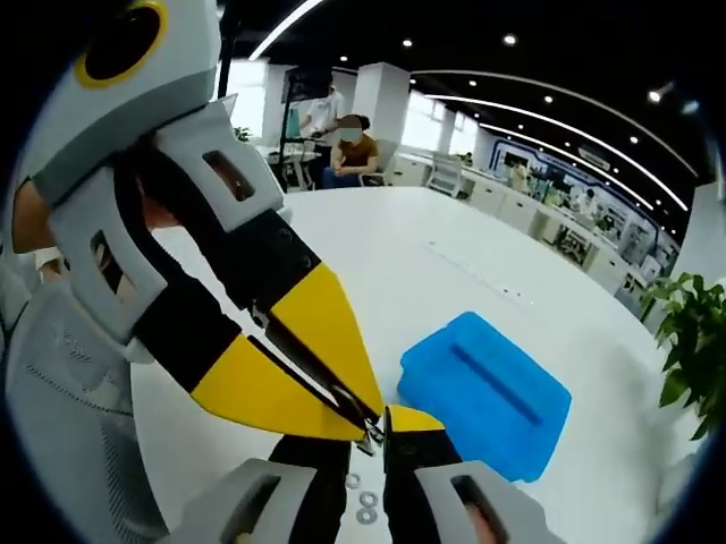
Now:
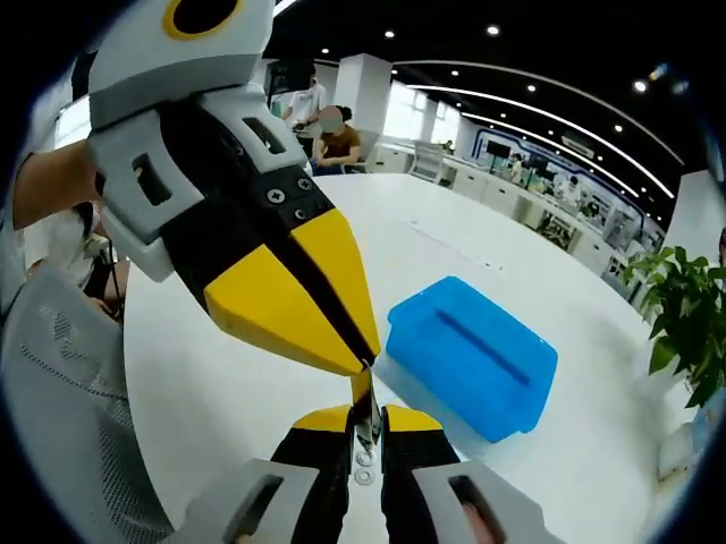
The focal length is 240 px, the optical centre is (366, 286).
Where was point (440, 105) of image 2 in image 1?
[458, 116]
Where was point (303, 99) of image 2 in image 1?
[321, 107]
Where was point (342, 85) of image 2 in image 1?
[360, 94]
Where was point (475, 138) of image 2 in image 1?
[493, 150]
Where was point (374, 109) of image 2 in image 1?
[393, 118]
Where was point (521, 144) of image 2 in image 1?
[538, 156]
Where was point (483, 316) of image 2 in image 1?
[500, 355]
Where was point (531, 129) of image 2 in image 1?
[548, 141]
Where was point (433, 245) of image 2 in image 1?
[451, 269]
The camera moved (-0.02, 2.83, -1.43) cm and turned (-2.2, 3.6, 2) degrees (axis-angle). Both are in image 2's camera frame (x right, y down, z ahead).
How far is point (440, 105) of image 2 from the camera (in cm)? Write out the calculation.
Match in image 1: (458, 116)
Lens distortion: too large to triangulate
Depth by eye: about 433.0 cm
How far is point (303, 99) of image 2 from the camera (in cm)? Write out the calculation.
Match in image 1: (321, 107)
Lens distortion: too large to triangulate
Depth by eye: about 194.0 cm
